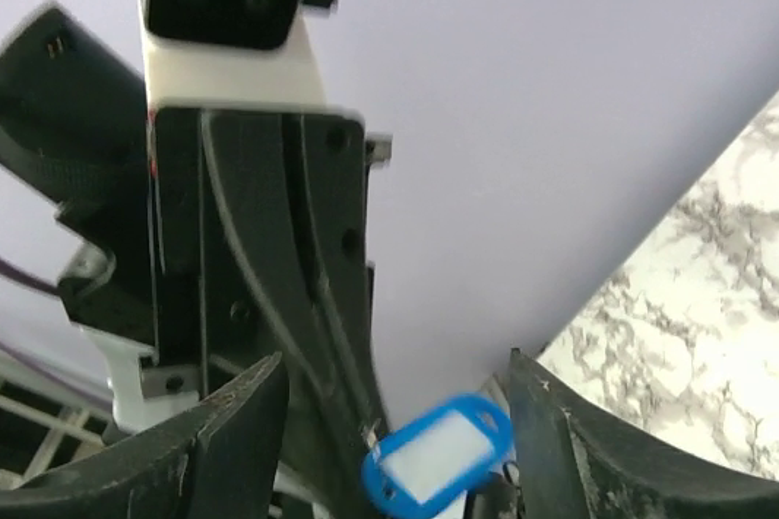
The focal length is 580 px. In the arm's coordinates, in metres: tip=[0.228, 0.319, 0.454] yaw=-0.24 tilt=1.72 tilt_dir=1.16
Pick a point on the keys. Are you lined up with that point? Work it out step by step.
Keys: at (439, 453)
Spot straight below the gripper: below the picture
Offset right in the picture ≈ 0.001 m
Offset up in the picture ≈ -0.021 m (as if seen from straight overhead; perspective puts the point's pixel above the landing spot)
Picture right, in the arm's axes = (cos(yaw), sin(yaw)) = (cos(-0.24), sin(-0.24)) = (0.971, -0.238)
Picture up, in the arm's axes = (-sin(yaw), cos(yaw)) = (0.238, 0.971)
Move = offset right · picture right + offset up · picture up = 0.001 · (0.971, -0.238) + (-0.021) · (0.238, 0.971) = (-0.004, -0.021) m
Target = tip + move = (0.228, 0.319) + (-0.004, -0.021) = (0.224, 0.298) m
Distance to move = √((-0.004)² + (-0.021)²) = 0.021 m
Lined up (within 0.02 m)? 0.021 ≥ 0.02, so no
